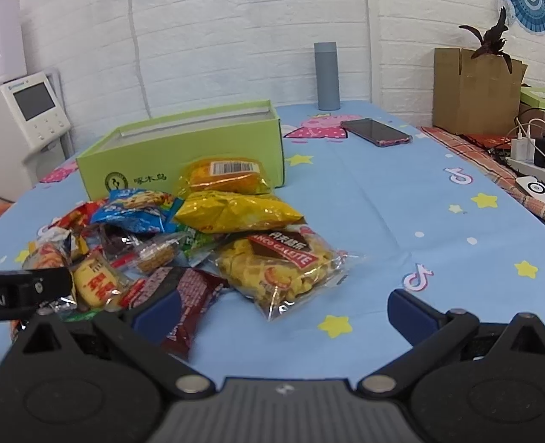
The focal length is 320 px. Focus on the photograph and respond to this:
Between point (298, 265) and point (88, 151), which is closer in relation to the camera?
point (298, 265)

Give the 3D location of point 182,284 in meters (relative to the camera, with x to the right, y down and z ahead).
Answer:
(-0.069, 0.048, 0.232)

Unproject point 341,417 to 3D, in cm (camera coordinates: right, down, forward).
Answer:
(1.2, 3.4, 4.7)

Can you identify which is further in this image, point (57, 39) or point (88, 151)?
point (57, 39)

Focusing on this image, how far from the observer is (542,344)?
0.057m

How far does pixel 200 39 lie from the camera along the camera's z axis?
76.3cm

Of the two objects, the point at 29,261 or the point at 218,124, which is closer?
the point at 29,261

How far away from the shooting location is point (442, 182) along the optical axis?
0.381 m

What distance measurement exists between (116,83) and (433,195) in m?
0.895

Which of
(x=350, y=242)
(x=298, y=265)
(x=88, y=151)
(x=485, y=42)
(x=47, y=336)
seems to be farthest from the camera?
(x=485, y=42)

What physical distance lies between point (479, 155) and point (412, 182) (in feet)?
1.358

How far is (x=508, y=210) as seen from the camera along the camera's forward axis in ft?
0.993

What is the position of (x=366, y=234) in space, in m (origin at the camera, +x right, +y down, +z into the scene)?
(0.093, 0.013, 0.305)

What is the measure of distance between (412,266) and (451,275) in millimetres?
36

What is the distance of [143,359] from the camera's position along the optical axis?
2.58 inches

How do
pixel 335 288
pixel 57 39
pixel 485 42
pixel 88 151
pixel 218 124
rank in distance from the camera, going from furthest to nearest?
pixel 57 39, pixel 485 42, pixel 218 124, pixel 88 151, pixel 335 288

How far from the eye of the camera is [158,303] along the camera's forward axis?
109 millimetres

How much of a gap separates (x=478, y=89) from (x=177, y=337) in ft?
3.015

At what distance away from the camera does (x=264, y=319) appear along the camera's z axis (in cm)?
23.0

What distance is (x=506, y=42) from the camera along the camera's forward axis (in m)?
0.737

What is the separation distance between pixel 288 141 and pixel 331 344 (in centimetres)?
43.9

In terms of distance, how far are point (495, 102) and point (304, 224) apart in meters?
0.828

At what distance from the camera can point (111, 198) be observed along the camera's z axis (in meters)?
0.329
